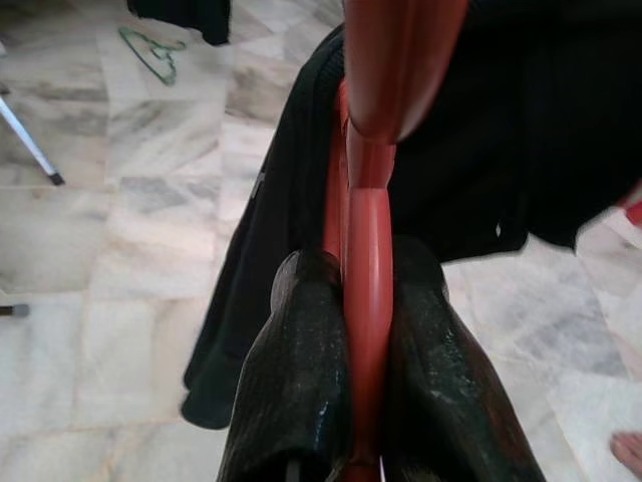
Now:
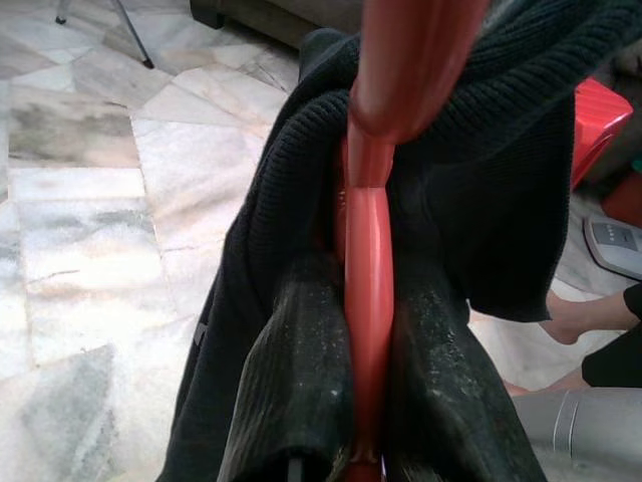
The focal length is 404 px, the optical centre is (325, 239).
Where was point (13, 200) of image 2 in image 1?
[223, 150]
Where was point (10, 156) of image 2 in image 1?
[226, 112]
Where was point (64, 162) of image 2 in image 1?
[263, 122]
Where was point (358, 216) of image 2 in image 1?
moved
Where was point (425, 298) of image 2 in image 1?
on the gripper
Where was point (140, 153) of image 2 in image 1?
hidden
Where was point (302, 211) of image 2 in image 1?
moved
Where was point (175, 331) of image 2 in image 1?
hidden
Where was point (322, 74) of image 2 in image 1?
on the gripper
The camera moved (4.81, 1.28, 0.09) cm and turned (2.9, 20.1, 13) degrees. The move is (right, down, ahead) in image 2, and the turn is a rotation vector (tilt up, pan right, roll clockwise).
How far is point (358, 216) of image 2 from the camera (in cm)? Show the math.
In image 1: it moved, so can't triangulate
Estimated depth ≈ 6.8 cm
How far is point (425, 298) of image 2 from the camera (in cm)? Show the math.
In image 1: it moves with the camera, so can't triangulate
Estimated depth ≈ 6.7 cm
